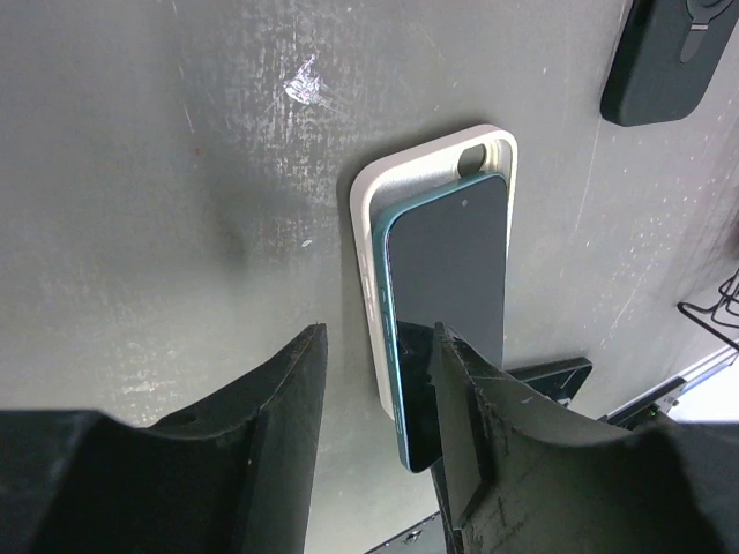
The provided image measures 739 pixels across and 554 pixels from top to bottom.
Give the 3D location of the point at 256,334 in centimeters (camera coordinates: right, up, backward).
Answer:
(-4.7, -2.2, -17.9)

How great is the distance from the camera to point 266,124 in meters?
0.138

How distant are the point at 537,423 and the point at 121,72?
12.4cm

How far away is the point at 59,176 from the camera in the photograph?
0.383 feet

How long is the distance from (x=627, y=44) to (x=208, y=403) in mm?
226

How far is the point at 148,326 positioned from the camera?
0.500ft

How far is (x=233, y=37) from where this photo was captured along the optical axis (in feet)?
0.399

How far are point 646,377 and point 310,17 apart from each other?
543 mm

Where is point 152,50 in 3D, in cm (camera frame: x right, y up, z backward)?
(-5.6, 5.8, -11.3)

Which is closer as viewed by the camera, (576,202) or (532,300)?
(576,202)

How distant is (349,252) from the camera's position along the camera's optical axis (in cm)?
18.3

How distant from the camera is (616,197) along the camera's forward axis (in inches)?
10.71

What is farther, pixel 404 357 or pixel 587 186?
pixel 587 186

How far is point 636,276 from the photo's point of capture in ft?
1.155

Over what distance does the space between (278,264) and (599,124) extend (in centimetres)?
17.7

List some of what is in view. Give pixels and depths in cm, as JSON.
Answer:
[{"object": "white case", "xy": [364, 196], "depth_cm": 16.3}]

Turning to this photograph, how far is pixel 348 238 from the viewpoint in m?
0.179

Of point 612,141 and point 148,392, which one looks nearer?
point 148,392
